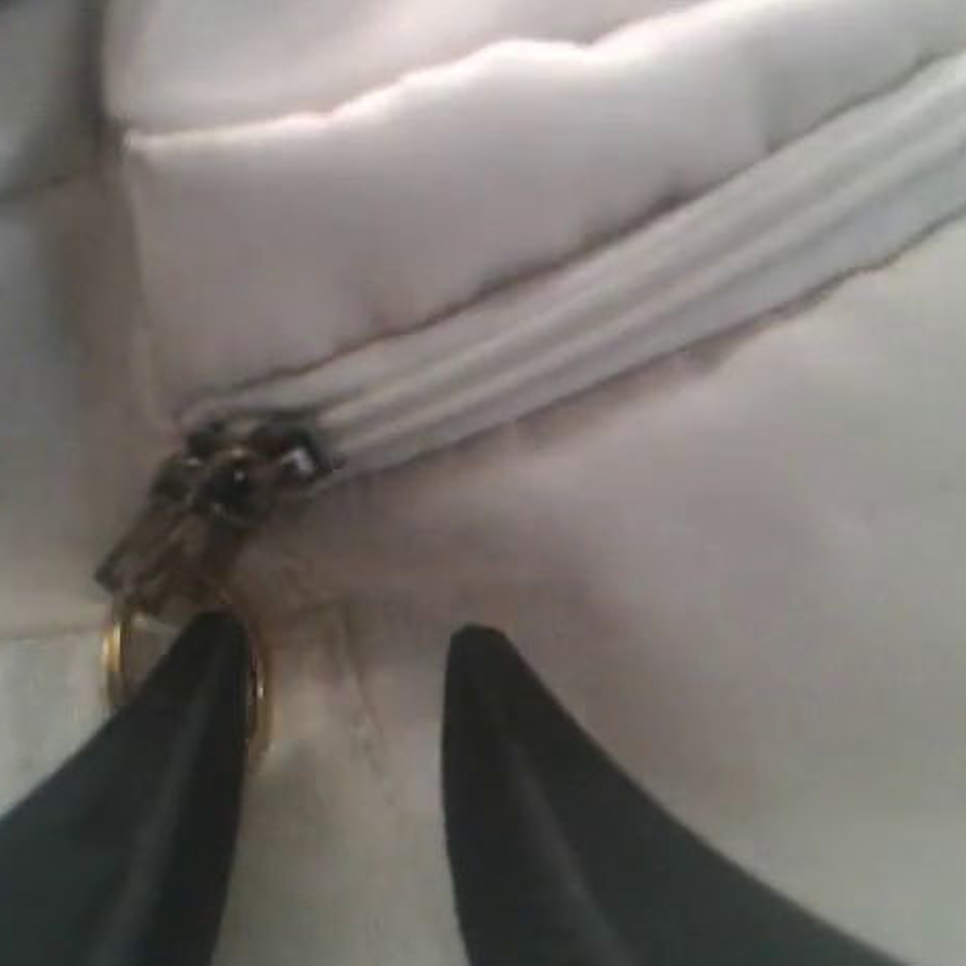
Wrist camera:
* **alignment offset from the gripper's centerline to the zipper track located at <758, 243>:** 5 cm right / 5 cm up.
